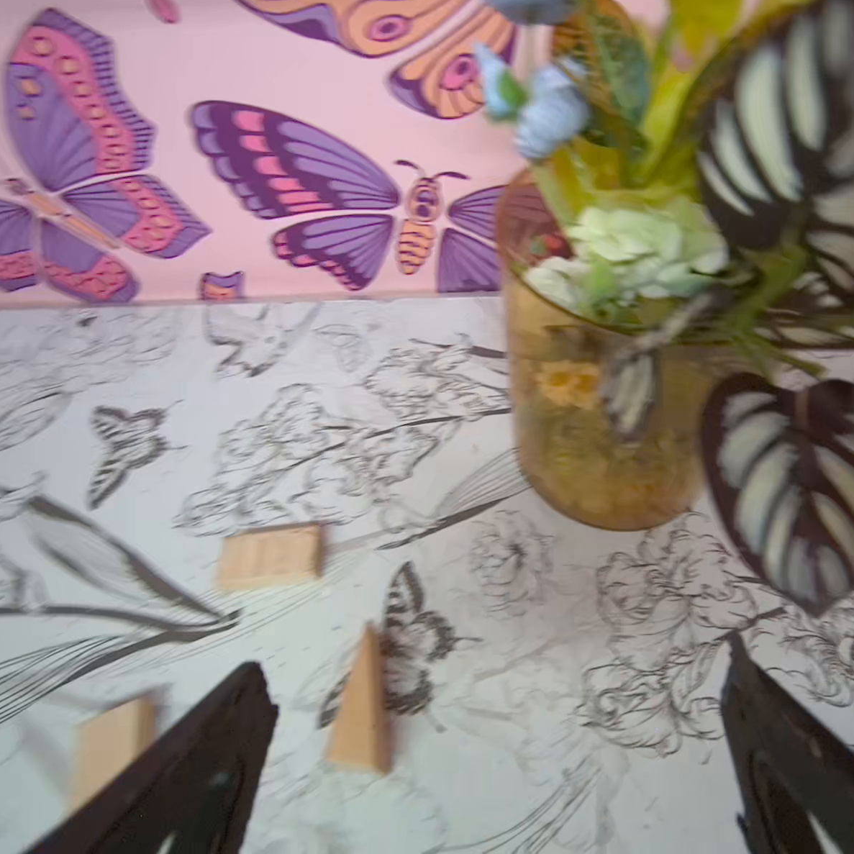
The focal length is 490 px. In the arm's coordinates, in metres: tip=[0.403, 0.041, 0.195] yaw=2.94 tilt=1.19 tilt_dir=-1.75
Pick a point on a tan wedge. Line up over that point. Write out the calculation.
Tan wedge: pixel (359, 708)
Going straight down, the gripper lands at: (514, 799)
Gap right in the image ≈ -0.076 m
Gap up in the image ≈ 0.030 m
Image right, in the arm's axes = (cos(yaw), sin(yaw)) = (cos(2.94), sin(2.94)) = (-0.980, 0.200)
Image up, in the arm's axes = (-sin(yaw), cos(yaw)) = (-0.200, -0.980)
Move = gap right × image right + gap up × image up = -0.076 × (-0.980, 0.200) + 0.030 × (-0.200, -0.980) = (0.068, -0.045) m
New position = tip + move = (0.403, 0.041) + (0.068, -0.045) = (0.471, -0.004) m
Distance to move = √(0.068² + (-0.045)²) = 0.082 m
Lined up before the move (within 0.02 m)? 0.082 ≥ 0.02, so no
